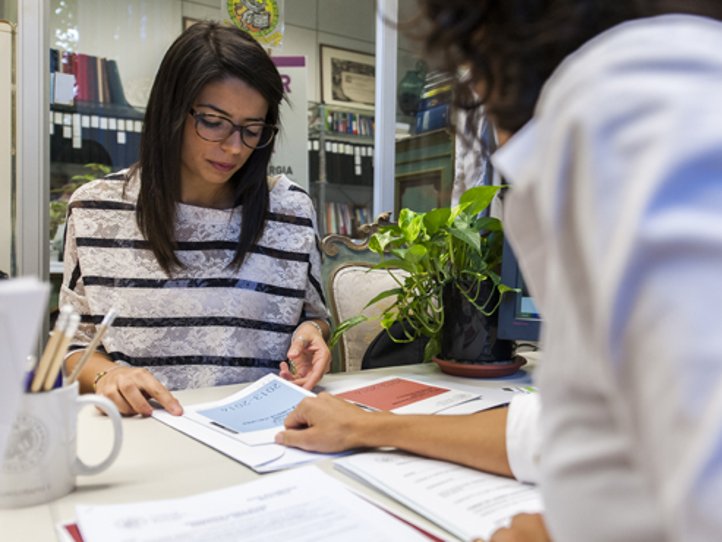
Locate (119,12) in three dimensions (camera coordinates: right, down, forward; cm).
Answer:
(-103, -111, 255)

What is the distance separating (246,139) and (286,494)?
105cm

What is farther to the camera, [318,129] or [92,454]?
[318,129]

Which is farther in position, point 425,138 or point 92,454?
point 425,138

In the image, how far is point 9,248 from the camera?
1975 millimetres

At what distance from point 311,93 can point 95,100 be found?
1109 millimetres

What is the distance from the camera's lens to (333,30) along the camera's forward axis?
125 inches

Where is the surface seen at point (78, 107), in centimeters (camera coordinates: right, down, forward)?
(-112, -65, 237)

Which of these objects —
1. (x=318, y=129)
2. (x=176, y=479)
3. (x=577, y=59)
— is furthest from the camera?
(x=318, y=129)

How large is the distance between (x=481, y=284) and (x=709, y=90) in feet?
3.31

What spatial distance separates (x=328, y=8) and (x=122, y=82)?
3.93 ft

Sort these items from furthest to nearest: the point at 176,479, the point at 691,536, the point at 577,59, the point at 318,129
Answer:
the point at 318,129
the point at 176,479
the point at 577,59
the point at 691,536

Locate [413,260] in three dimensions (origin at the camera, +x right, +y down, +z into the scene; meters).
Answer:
(0.11, -0.02, 1.26)

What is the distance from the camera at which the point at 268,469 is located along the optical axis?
700mm

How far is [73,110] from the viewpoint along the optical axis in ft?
7.71

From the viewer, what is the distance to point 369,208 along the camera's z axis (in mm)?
3161

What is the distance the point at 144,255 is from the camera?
1.45 metres

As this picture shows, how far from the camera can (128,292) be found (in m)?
1.42

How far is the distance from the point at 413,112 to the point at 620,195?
3.03m

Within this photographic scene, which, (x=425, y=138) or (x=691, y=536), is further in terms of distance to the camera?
(x=425, y=138)

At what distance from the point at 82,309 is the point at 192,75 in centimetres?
62

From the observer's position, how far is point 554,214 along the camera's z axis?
0.26m

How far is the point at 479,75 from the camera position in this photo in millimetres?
411
